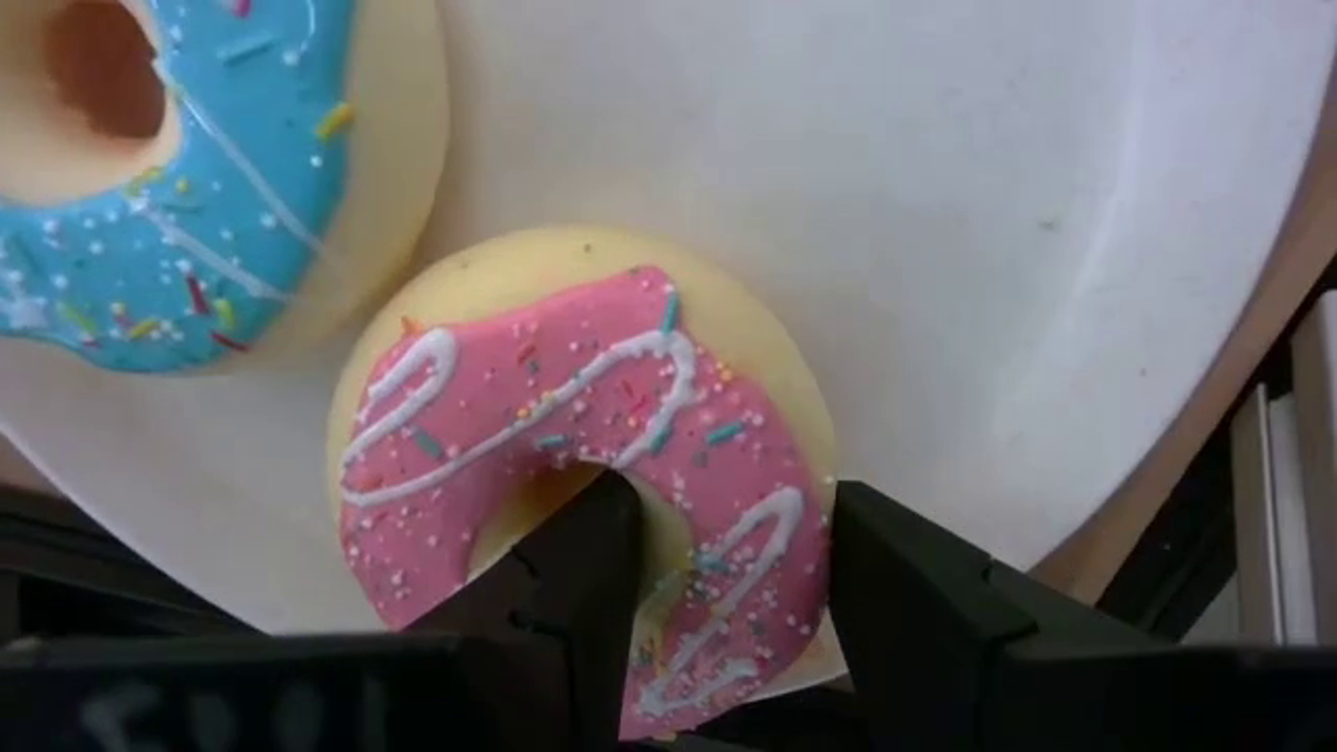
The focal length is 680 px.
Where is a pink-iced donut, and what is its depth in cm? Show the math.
Pixel: (600, 374)
Opposite edges: (356, 356), (825, 576)
Span in the image = √((825 - 356)² + (576 - 356)²) = 518 px
Real span ≈ 7.3 cm
Distance = focal length · real span / span in the image = 680 · 7.3 / 518 = 9.6 cm
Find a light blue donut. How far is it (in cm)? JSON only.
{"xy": [151, 270], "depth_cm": 8.4}
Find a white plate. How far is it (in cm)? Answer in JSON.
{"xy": [987, 176], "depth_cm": 9.5}
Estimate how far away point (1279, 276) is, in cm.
10.1
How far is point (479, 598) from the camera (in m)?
0.063
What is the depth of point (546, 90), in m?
0.095
